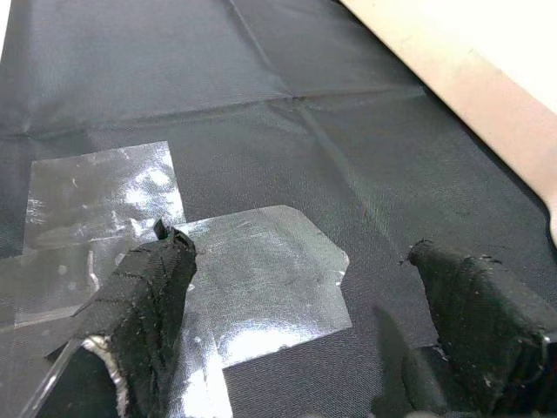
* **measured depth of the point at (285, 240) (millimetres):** 160
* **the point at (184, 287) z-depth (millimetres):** 95
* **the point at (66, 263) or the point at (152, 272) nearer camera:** point at (152, 272)
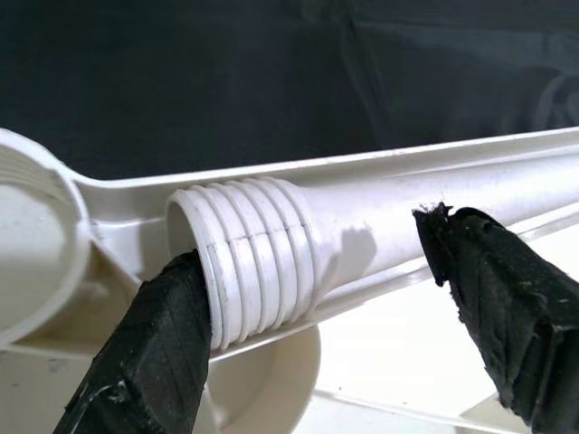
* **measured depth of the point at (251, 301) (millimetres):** 85
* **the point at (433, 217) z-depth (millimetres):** 103
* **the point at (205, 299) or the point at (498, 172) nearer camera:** point at (205, 299)
